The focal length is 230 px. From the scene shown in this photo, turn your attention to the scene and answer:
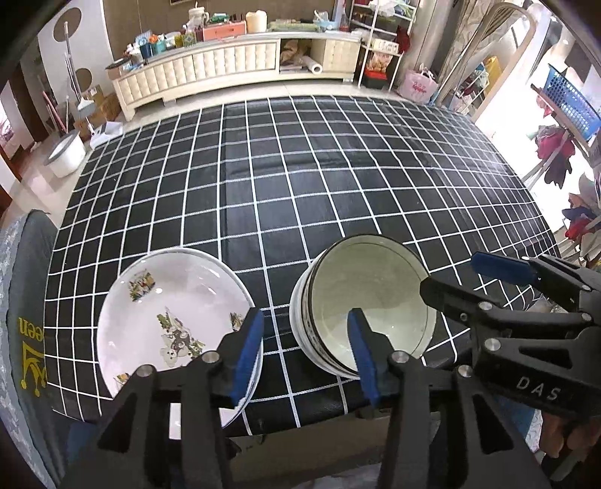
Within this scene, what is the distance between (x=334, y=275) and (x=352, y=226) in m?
0.13

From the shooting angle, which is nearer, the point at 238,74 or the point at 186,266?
the point at 186,266

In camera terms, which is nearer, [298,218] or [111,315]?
[111,315]

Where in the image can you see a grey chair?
[23,301]

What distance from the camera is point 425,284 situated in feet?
0.36

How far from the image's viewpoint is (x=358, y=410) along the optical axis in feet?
0.62

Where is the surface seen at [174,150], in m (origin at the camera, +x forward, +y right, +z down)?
(0.323, -0.223, -0.175)

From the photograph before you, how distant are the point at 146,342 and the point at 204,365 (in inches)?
6.59

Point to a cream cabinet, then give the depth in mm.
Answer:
(233, 64), 1033 mm

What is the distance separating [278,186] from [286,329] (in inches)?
7.23

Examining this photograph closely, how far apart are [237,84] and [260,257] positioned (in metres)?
1.49

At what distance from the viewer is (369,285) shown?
0.18 metres

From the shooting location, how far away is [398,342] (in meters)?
0.16

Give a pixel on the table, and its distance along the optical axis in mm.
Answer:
[301, 169], 315 mm

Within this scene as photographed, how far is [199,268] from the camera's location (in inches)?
7.73

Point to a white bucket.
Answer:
(68, 151)

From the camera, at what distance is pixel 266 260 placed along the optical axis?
0.25m

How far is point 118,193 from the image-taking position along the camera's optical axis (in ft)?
0.91

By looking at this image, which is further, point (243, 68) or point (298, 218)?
point (243, 68)

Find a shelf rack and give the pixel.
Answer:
(370,46)

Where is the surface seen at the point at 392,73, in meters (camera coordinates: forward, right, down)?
(1.269, 0.677, -1.360)

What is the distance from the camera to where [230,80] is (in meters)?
1.13
